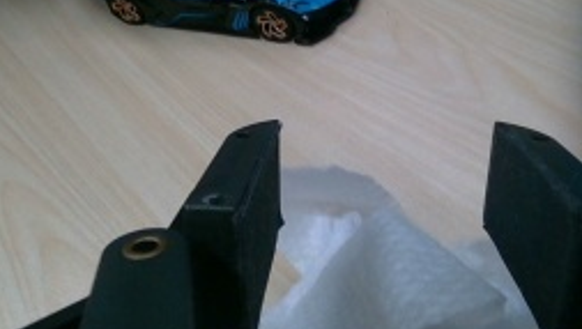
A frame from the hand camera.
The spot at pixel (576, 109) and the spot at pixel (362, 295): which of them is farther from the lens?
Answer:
I think the spot at pixel (576, 109).
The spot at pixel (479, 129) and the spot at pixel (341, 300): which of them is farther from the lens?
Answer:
I think the spot at pixel (479, 129).
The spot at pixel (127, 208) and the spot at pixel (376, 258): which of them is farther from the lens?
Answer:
I think the spot at pixel (127, 208).
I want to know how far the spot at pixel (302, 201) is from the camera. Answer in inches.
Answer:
Somewhere near 7.6 in.
